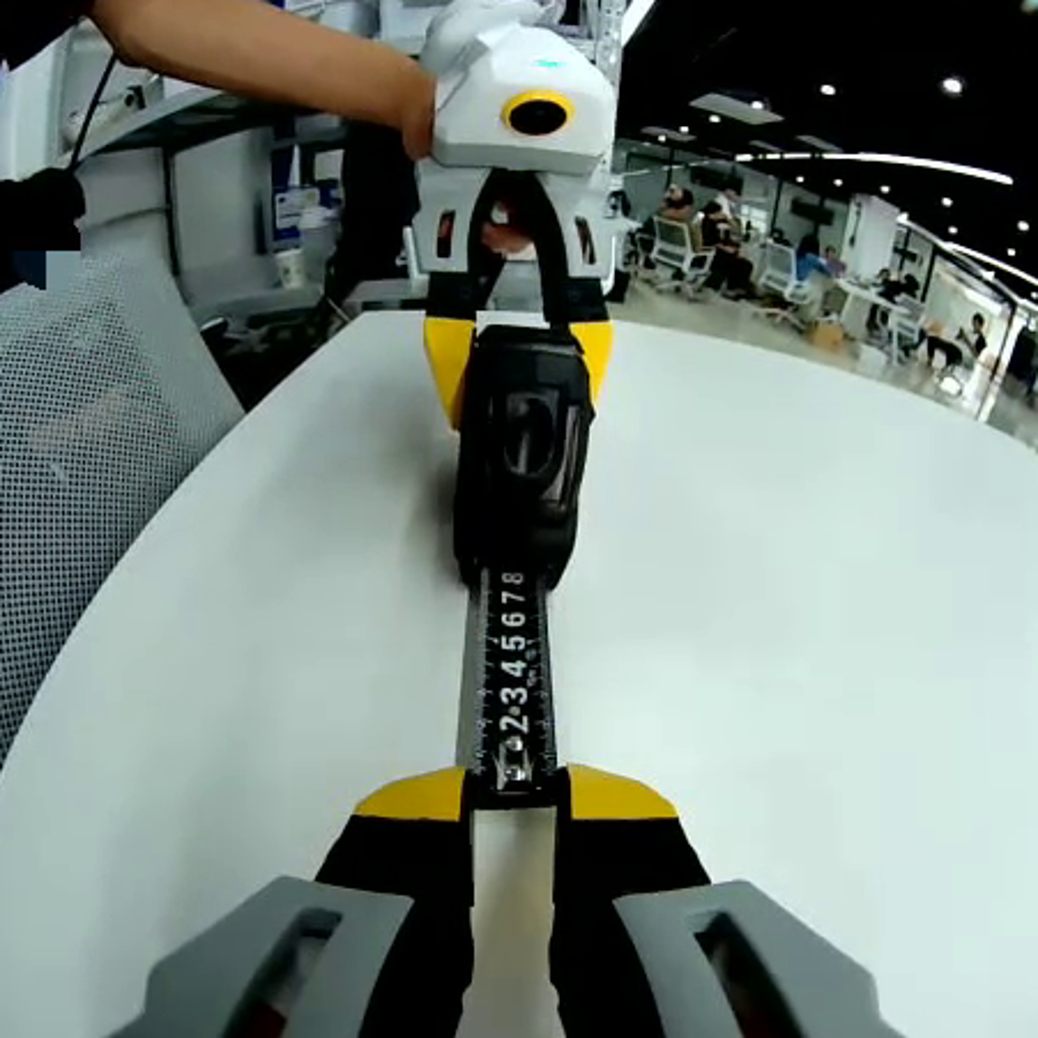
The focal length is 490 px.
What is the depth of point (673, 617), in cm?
18.4
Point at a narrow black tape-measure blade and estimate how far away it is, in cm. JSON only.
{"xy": [514, 730], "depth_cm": 13.0}
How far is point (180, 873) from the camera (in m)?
0.089
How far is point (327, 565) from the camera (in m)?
0.194
